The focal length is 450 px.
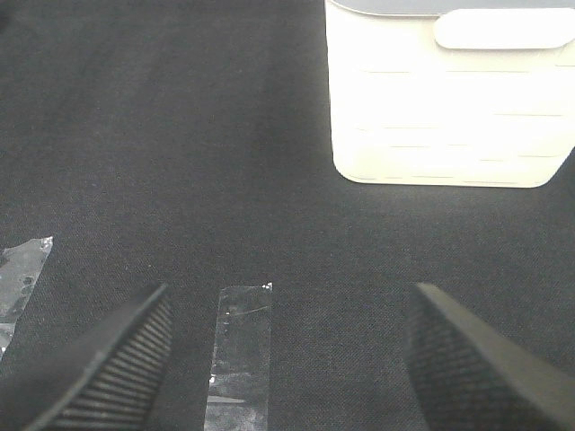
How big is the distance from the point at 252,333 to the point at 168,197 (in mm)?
163

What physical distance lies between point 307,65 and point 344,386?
380 mm

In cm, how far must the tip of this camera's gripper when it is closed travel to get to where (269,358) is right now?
23.4

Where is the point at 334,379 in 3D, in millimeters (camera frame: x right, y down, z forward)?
(34, 130, 327)

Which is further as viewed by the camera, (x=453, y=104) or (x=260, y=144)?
(x=260, y=144)

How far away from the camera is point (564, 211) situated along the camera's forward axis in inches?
16.09

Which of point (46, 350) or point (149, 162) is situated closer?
point (46, 350)

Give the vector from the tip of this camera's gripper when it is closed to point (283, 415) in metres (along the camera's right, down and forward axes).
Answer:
(-0.003, 0.118, 0.193)

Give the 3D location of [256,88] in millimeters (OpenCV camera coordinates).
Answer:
(-37, -133, 534)

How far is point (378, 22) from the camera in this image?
11.34 inches

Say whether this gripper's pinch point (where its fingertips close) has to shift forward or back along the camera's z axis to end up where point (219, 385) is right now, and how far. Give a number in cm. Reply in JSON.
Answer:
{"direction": "forward", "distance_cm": 20.6}

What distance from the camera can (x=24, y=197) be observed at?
442 millimetres

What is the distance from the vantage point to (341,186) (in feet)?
1.434

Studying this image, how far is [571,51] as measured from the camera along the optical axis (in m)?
0.291

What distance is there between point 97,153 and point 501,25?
0.390 m

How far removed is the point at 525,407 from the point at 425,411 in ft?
0.148

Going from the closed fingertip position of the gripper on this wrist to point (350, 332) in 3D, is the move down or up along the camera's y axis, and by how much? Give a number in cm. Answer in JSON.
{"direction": "down", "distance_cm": 7.1}

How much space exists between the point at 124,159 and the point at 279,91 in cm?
19.1

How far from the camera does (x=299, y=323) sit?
353mm

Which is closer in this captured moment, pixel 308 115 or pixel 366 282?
pixel 366 282

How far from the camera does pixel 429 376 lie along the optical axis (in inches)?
4.11

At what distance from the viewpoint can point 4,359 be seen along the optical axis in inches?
13.55

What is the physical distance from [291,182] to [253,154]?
0.180 feet

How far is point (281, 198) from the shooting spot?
1.412 feet

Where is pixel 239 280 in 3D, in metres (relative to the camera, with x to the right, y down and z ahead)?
(-0.041, 0.068, 0.378)
